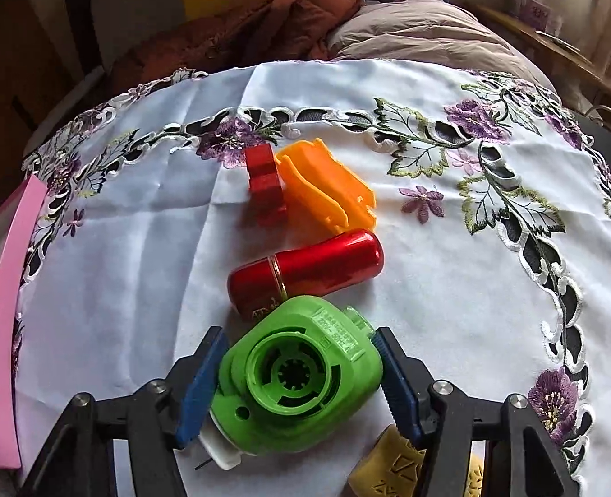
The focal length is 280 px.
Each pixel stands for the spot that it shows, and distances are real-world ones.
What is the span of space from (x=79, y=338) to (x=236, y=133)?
18.5cm

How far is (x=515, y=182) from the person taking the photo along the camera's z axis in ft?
0.510

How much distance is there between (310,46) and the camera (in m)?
0.385

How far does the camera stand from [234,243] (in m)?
0.150

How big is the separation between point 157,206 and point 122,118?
0.628 feet

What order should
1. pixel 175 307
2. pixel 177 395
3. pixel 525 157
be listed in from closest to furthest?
pixel 177 395 < pixel 175 307 < pixel 525 157

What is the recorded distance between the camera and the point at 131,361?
4.66 inches

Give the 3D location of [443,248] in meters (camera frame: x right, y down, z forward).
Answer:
(0.076, -0.001, 0.139)

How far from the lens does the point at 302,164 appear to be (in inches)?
5.60

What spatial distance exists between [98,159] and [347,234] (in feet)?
0.866

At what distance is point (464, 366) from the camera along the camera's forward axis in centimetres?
10.7

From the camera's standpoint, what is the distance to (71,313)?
13.4 centimetres

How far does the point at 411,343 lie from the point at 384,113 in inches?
6.78

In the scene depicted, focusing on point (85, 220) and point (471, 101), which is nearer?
point (85, 220)

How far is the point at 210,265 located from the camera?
144 mm

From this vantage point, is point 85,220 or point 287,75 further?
point 287,75

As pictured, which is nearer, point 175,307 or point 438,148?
point 175,307

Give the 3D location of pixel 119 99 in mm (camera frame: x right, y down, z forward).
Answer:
(-249, -204, 272)

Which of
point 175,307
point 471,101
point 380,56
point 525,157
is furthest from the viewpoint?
point 380,56

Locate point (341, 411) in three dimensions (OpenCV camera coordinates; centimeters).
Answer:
(1.2, 5.3, 7.9)

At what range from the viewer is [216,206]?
164 mm

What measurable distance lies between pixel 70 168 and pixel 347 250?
32.3 cm

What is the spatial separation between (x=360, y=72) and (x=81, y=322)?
0.320 meters
